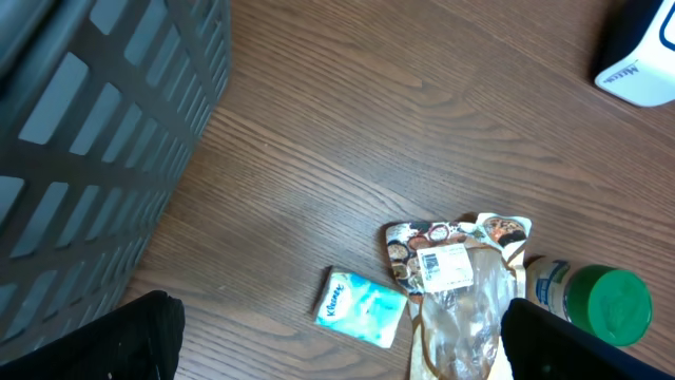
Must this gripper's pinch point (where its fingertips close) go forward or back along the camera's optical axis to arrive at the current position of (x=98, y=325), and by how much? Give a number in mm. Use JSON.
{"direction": "back", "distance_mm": 25}

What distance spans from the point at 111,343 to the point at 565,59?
19.35 inches

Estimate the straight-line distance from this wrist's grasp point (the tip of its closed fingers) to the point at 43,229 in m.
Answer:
0.12

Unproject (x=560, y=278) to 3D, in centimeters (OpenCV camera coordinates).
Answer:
(20.8, 8.2, 31.9)

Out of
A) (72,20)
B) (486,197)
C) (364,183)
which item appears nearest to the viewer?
(72,20)

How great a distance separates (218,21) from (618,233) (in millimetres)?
469

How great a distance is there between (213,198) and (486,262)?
0.27 meters

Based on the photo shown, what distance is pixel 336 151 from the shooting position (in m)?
0.34

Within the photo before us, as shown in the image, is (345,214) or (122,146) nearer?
(122,146)

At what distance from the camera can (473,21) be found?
0.38m

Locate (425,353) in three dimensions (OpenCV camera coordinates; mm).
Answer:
(85, 159, 336)

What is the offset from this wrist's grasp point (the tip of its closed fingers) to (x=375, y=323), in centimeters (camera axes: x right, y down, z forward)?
(3.5, 8.7, 21.6)

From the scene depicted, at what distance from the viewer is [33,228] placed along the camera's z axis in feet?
0.39

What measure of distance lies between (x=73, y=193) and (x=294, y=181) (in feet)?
0.69

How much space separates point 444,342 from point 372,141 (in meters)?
0.21

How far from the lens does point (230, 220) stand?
0.32 m

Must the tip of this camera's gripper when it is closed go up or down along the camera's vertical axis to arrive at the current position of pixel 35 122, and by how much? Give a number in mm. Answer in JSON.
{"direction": "up", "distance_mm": 53}

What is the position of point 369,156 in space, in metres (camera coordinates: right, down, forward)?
(0.031, -0.035, 0.351)

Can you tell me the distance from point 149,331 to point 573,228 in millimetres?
436

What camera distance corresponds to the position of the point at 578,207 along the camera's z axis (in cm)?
38.9

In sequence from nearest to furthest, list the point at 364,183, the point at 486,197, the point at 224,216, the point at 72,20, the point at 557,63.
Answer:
the point at 72,20 → the point at 224,216 → the point at 364,183 → the point at 486,197 → the point at 557,63

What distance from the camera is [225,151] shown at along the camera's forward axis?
32.7cm

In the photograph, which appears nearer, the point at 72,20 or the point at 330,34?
the point at 72,20

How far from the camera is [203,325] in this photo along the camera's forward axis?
314 millimetres

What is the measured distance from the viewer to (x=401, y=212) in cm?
35.3

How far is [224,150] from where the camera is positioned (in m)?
0.33

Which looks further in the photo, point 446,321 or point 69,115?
point 446,321
